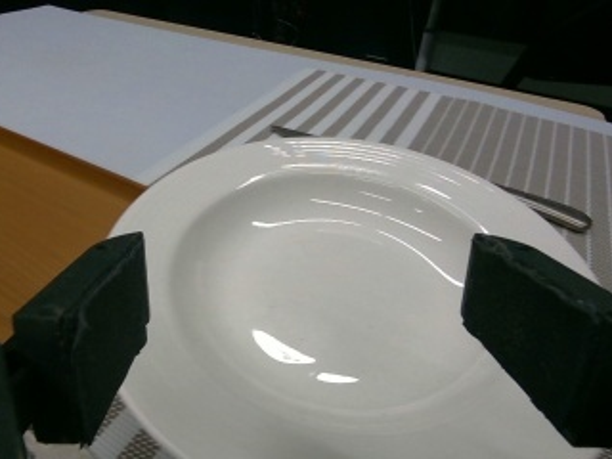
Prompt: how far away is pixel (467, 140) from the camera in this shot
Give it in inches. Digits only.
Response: 13.9

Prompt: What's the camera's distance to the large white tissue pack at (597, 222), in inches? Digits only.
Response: Not in the image

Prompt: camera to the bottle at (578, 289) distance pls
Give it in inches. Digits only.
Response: Not in the image

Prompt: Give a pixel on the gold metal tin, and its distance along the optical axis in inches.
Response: Gold metal tin not visible

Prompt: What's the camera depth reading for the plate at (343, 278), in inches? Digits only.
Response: 8.3

